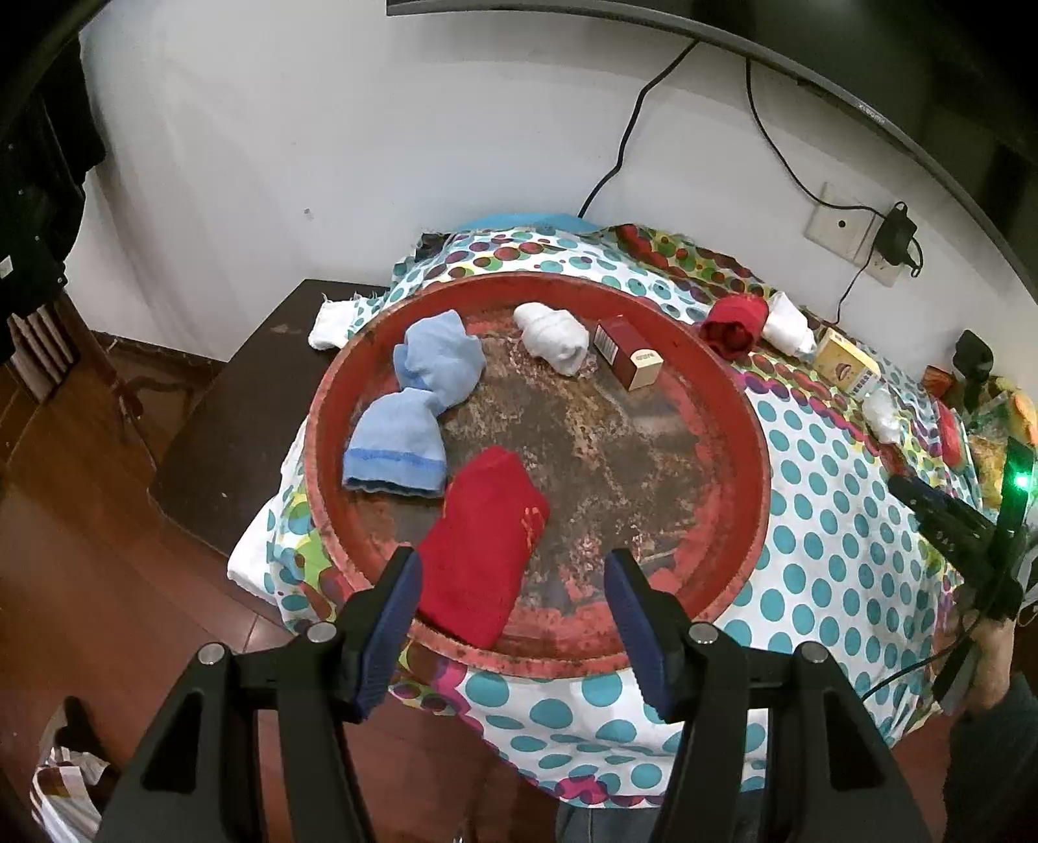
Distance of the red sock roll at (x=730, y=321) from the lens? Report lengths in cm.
33.1

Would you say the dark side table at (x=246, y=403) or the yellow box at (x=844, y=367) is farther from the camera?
dark side table

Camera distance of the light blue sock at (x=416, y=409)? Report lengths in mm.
239

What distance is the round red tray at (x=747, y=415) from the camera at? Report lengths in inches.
10.6

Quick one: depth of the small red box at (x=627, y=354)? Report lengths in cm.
30.3

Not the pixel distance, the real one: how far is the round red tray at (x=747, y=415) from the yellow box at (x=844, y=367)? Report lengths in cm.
22.9

